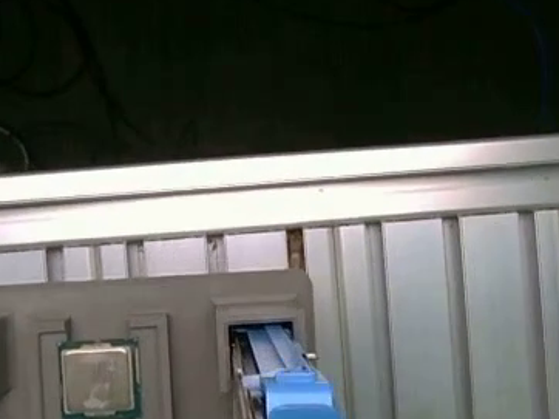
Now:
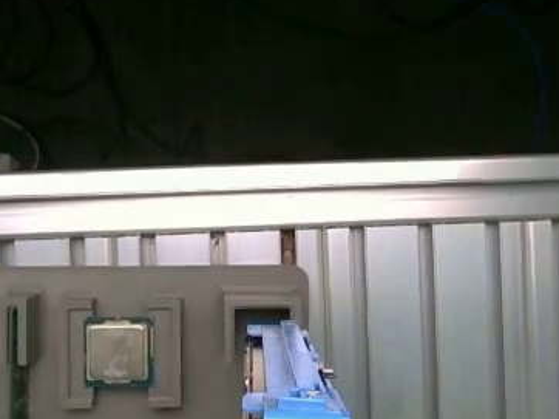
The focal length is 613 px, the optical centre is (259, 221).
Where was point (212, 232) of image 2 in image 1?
[208, 236]
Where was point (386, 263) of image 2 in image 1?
[407, 261]
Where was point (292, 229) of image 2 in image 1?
[299, 228]
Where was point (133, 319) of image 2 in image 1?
[114, 341]
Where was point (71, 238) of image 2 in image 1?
[47, 249]
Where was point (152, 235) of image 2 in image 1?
[140, 242]
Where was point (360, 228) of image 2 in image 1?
[377, 224]
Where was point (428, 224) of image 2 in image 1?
[454, 217]
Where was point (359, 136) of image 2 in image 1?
[358, 127]
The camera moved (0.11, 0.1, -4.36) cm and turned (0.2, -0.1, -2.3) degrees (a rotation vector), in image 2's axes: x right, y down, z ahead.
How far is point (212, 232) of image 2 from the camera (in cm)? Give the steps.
In image 1: (208, 236)
Lens distortion: small
Corrected for the turn = (208, 236) rotated by (-0.2, 0.1, 2.3) degrees = (208, 236)
Shift in x = 208 - 212 = -4 px, too small to triangulate
Estimated depth ~ 35.0 cm
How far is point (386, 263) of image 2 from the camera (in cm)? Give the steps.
In image 1: (407, 261)
Lens distortion: small
Corrected for the turn = (407, 261) rotated by (-0.2, 0.1, 2.3) degrees = (406, 269)
Shift in x = 406 - 386 = 20 px
Pixels from centre = 406 - 259 = 147 px
Depth = (focal length * move right - pixels from centre * move ahead) / shift = (613 * 0.11 - 147 * (-4.36)) / 20 = (67.43 - (-640.92)) / 20 = 708.35 / 20 = 35.4 cm
